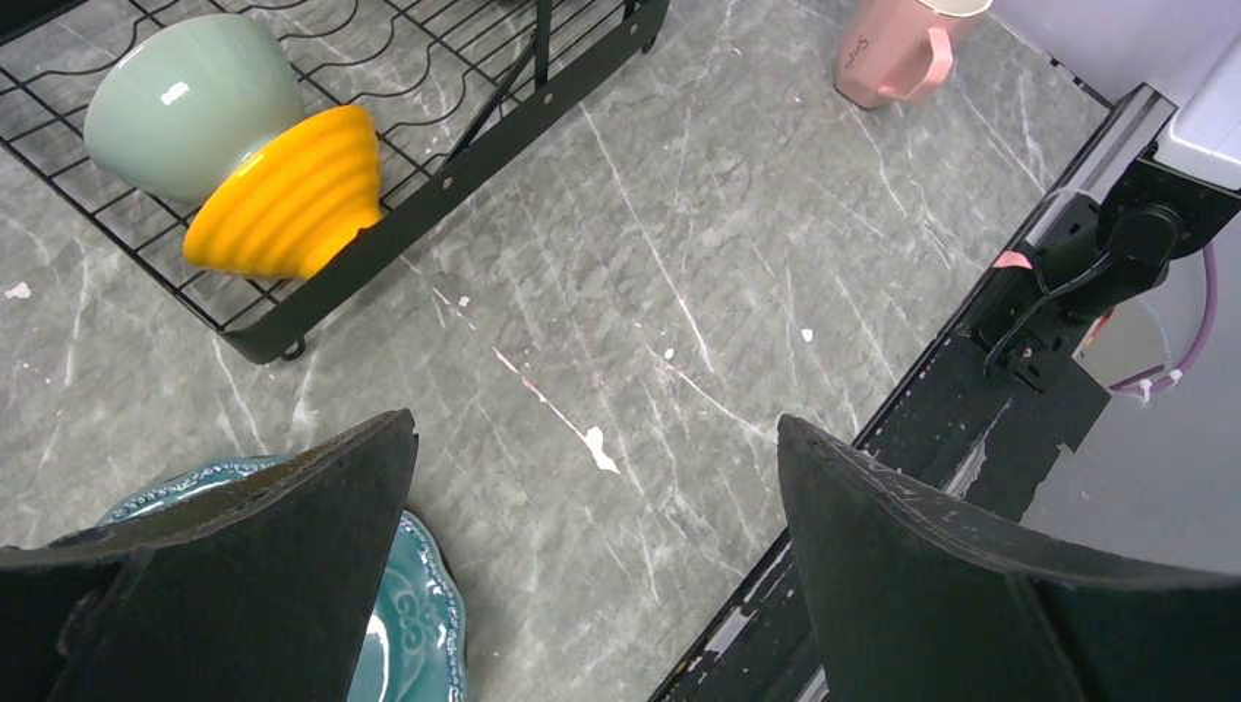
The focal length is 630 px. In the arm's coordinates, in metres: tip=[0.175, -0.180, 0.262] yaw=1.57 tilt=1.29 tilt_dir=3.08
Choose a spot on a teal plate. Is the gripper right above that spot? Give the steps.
Teal plate: pixel (411, 658)
Spot straight below the gripper: (531, 541)
Offset right in the image ≈ -0.058 m
Offset up in the image ≈ -0.062 m
Image right, in the arm's axes = (cos(yaw), sin(yaw)) = (cos(1.57), sin(1.57)) = (0.001, 1.000)
Image up, in the arm's axes = (-sin(yaw), cos(yaw)) = (-1.000, 0.001)
Move = offset right × image right + offset up × image up = -0.058 × (0.001, 1.000) + (-0.062) × (-1.000, 0.001) = (0.062, -0.058) m
Target = tip + move = (0.175, -0.180) + (0.062, -0.058) = (0.237, -0.238) m
Length of the move = √(0.062² + (-0.058)²) = 0.085 m
Lined up (within 0.02 m)? 0.085 ≥ 0.02, so no
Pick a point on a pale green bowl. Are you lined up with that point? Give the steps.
Pale green bowl: pixel (195, 98)
Spot straight below the gripper: (531, 541)
Offset right in the image ≈ -0.187 m
Offset up in the image ≈ 0.196 m
Image right, in the arm's axes = (cos(yaw), sin(yaw)) = (cos(1.57), sin(1.57)) = (0.001, 1.000)
Image up, in the arm's axes = (-sin(yaw), cos(yaw)) = (-1.000, 0.001)
Move = offset right × image right + offset up × image up = -0.187 × (0.001, 1.000) + 0.196 × (-1.000, 0.001) = (-0.196, -0.187) m
Target = tip + move = (0.175, -0.180) + (-0.196, -0.187) = (-0.021, -0.367) m
Length of the move = √((-0.196)² + (-0.187)²) = 0.271 m
Lined up (within 0.02 m)? 0.271 ≥ 0.02, so no
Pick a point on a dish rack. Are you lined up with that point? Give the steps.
Dish rack: pixel (467, 72)
Spot straight below the gripper: (531, 541)
Offset right in the image ≈ -0.069 m
Offset up in the image ≈ 0.332 m
Image right, in the arm's axes = (cos(yaw), sin(yaw)) = (cos(1.57), sin(1.57)) = (0.001, 1.000)
Image up, in the arm's axes = (-sin(yaw), cos(yaw)) = (-1.000, 0.001)
Move = offset right × image right + offset up × image up = -0.069 × (0.001, 1.000) + 0.332 × (-1.000, 0.001) = (-0.332, -0.069) m
Target = tip + move = (0.175, -0.180) + (-0.332, -0.069) = (-0.157, -0.249) m
Length of the move = √((-0.332)² + (-0.069)²) = 0.339 m
Lined up (within 0.02 m)? 0.339 ≥ 0.02, so no
